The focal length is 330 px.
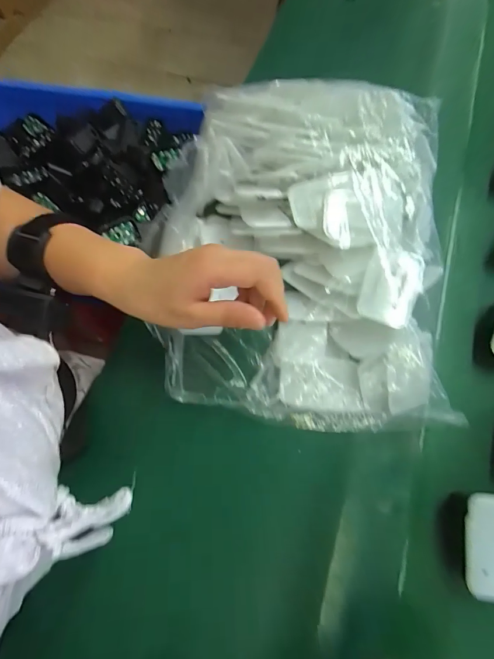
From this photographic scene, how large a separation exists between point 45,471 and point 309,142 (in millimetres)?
327

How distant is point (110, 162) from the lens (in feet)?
1.884

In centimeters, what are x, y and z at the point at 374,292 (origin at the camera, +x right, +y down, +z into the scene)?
(10.9, -3.1, 28.3)

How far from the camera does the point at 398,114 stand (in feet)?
1.023

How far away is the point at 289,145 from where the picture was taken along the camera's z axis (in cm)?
30.9

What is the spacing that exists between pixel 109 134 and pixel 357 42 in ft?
1.702

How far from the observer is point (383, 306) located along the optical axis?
0.281 metres

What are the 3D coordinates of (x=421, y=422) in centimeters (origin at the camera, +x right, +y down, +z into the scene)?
(14.2, 7.6, 27.1)

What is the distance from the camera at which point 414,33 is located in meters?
0.604

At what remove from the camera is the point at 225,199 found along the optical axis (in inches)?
13.58

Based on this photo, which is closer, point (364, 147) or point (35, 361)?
point (35, 361)

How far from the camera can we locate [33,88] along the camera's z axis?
612 mm

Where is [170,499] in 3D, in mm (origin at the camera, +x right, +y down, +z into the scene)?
(-73, 163, 318)

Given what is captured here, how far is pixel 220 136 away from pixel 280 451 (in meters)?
0.304

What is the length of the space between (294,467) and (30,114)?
805mm

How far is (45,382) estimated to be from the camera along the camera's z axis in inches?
8.19

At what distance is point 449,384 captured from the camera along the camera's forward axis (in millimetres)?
322

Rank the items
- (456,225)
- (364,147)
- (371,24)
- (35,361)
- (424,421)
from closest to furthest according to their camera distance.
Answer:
(35,361), (424,421), (364,147), (456,225), (371,24)

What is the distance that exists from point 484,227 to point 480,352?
143mm

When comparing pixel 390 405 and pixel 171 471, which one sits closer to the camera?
pixel 390 405

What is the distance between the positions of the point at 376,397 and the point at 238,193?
0.236 metres

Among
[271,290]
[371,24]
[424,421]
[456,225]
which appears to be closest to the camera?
[271,290]

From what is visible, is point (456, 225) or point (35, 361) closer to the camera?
point (35, 361)
